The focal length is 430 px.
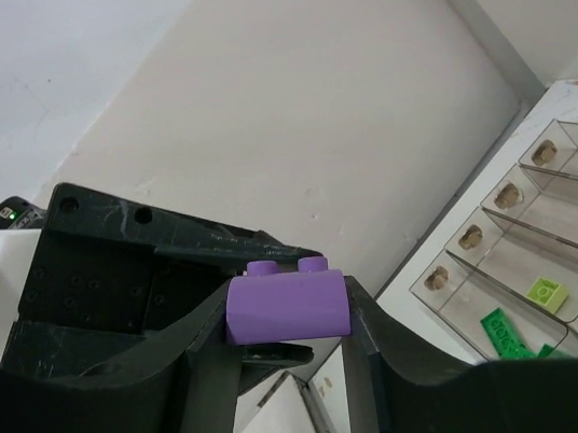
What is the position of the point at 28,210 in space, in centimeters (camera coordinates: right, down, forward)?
(-15.7, -0.3, 26.3)

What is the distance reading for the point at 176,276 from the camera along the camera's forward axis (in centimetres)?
18.8

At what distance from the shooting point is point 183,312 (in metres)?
0.182

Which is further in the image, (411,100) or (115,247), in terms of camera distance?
(411,100)

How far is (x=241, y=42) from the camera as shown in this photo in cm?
68.6

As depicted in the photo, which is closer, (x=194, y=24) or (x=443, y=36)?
(x=194, y=24)

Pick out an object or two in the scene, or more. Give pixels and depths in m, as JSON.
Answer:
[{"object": "purple lego", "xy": [285, 305], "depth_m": 0.112}]

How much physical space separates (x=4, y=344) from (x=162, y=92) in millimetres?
552

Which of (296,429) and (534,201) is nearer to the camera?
(534,201)

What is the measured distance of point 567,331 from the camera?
1.334ft

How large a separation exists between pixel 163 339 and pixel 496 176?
72.9 cm

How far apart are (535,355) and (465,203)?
32.8cm

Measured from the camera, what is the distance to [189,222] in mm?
183

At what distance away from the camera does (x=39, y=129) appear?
654 mm

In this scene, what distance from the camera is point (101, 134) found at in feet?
2.179

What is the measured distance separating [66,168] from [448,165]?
68.1 cm

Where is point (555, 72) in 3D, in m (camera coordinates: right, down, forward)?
(0.463, -0.250, 0.720)

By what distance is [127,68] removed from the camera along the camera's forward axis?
664 millimetres
